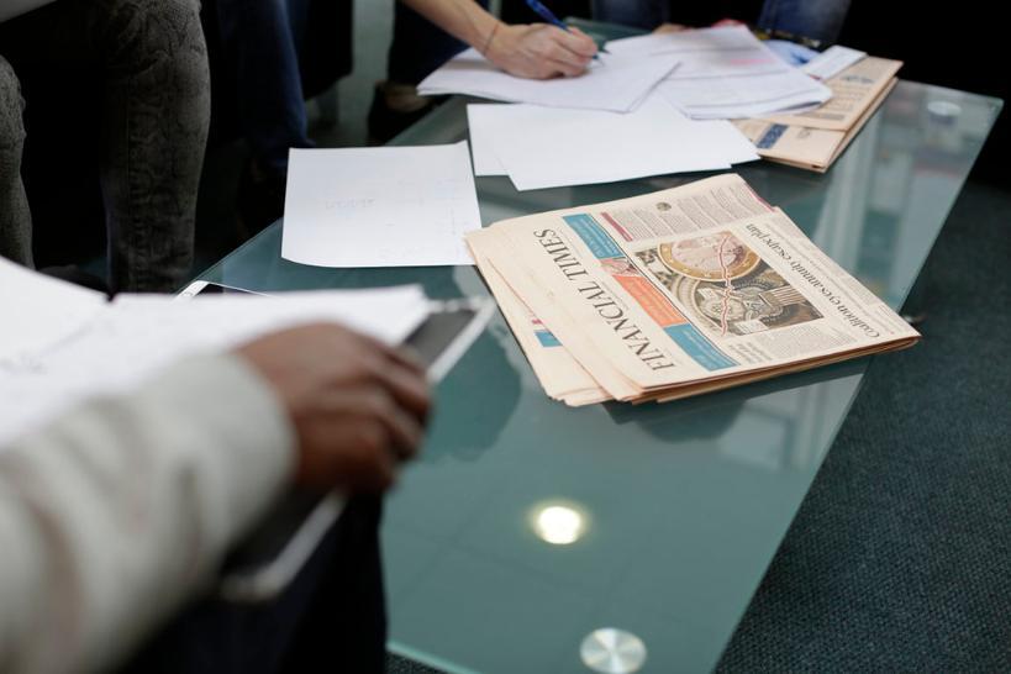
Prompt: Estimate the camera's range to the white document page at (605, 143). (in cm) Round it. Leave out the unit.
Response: 166

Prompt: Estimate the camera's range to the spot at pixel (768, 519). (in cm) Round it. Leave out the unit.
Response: 121

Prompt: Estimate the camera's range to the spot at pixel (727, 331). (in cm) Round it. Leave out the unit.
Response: 134

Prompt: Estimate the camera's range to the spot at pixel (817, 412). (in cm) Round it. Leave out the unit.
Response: 130

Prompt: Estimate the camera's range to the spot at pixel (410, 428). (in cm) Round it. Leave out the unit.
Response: 91

